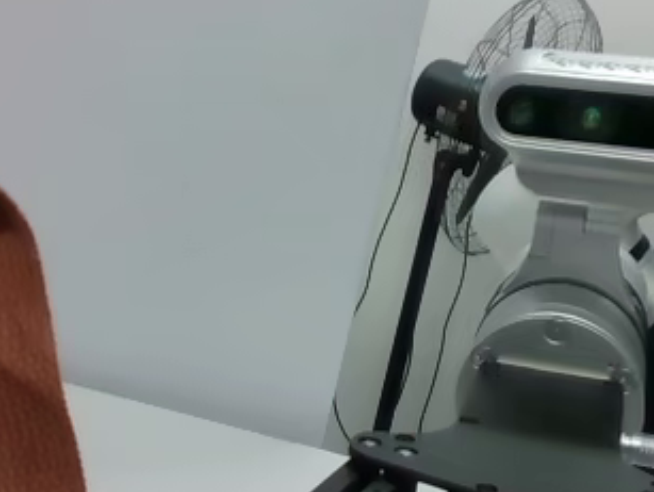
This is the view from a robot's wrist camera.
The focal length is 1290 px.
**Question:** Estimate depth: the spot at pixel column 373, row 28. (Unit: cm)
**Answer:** approx. 80.2 centimetres

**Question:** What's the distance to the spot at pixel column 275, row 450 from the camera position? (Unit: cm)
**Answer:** approx. 78.0 centimetres

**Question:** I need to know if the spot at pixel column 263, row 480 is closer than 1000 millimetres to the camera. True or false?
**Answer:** true

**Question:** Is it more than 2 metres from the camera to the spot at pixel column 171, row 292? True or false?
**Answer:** false

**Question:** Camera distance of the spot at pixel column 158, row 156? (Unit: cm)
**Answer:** approx. 80.9 centimetres

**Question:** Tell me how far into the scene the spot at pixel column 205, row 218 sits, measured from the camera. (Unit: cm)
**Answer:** approx. 81.8 centimetres

